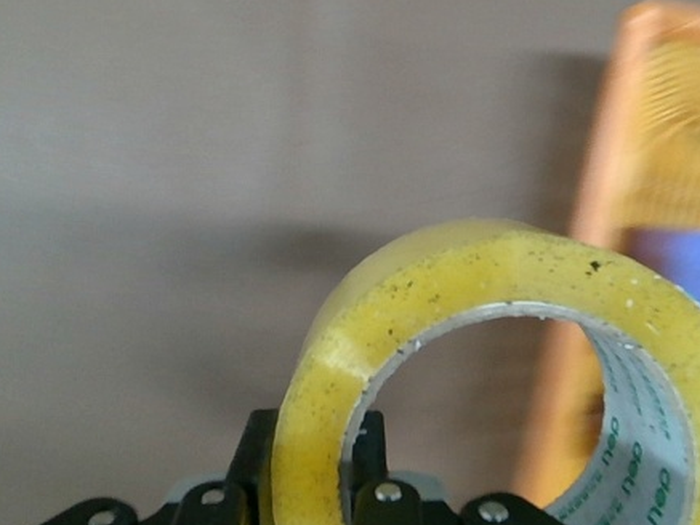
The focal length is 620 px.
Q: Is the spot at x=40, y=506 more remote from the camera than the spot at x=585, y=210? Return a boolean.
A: true
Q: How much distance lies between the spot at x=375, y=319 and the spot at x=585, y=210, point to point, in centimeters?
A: Close to 16.1 cm.
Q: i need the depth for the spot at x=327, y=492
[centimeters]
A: Roughly 14.2 cm from the viewpoint.
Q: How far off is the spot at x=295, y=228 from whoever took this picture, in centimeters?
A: The camera is 34.2 cm from the spot at x=295, y=228.
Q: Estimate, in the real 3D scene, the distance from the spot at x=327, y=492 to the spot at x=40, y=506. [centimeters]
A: The distance is about 29.0 cm.
